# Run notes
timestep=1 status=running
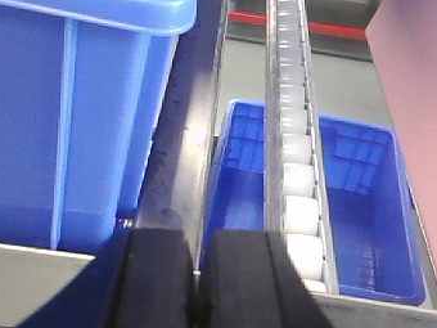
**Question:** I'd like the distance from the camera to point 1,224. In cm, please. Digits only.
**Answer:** 34.0

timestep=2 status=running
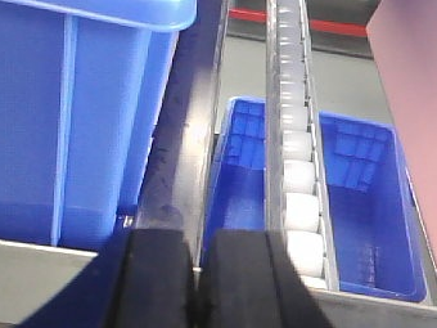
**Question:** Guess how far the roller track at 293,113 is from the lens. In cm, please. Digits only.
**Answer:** 47.3

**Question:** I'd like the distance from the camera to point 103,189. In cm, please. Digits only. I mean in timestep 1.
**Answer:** 32.9

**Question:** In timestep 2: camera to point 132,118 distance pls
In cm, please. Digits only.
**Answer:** 31.6

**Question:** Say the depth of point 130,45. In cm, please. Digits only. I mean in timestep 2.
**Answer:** 27.6

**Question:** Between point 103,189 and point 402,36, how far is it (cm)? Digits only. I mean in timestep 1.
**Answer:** 28.7

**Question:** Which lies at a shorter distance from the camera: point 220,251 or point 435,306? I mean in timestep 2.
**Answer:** point 220,251

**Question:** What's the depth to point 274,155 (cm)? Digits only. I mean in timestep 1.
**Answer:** 45.2

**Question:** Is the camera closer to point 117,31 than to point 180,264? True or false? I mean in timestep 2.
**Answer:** False.

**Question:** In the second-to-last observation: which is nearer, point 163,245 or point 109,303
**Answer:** point 109,303

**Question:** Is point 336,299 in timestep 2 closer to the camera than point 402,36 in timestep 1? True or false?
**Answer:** True.

